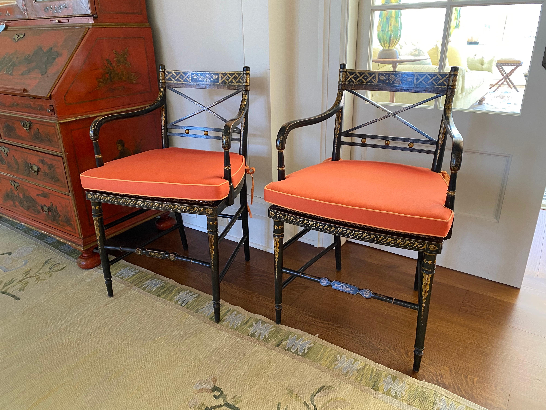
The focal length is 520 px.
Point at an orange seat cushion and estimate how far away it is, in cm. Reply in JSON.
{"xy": [368, 196], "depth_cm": 132.4}
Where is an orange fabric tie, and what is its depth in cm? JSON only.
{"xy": [252, 190], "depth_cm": 168.3}
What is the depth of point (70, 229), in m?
1.893
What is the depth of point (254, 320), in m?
1.604
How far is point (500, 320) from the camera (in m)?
1.588
